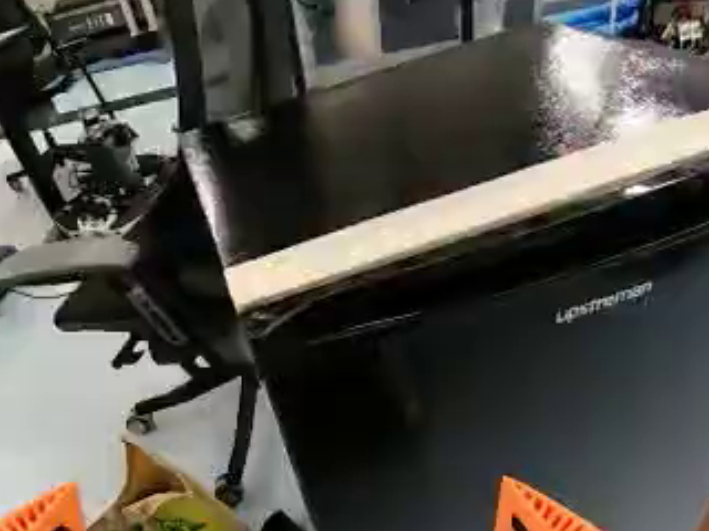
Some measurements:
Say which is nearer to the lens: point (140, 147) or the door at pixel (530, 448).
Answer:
Looks like the door at pixel (530, 448).
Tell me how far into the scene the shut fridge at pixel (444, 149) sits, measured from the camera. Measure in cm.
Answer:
About 46.1 cm.
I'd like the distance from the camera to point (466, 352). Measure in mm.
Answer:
356 mm or so.
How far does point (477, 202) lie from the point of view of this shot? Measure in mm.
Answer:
Approximately 380 mm.
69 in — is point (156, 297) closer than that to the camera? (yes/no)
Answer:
Yes
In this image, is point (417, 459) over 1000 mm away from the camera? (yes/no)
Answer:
No
